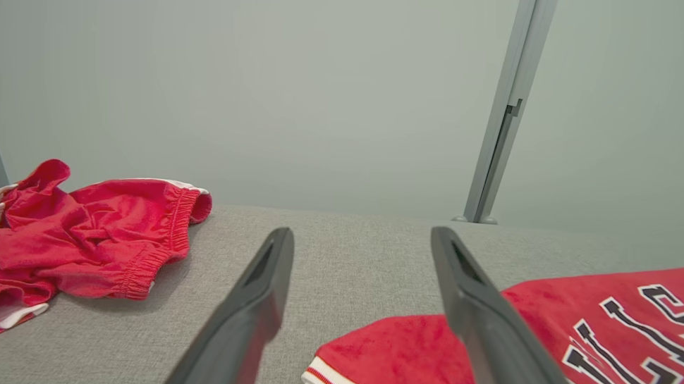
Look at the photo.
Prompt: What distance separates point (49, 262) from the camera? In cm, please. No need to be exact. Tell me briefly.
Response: Maybe 28 centimeters.

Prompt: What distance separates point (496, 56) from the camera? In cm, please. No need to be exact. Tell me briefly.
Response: Maybe 62 centimeters.

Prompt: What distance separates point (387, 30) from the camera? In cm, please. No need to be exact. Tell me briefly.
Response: Maybe 61 centimeters.

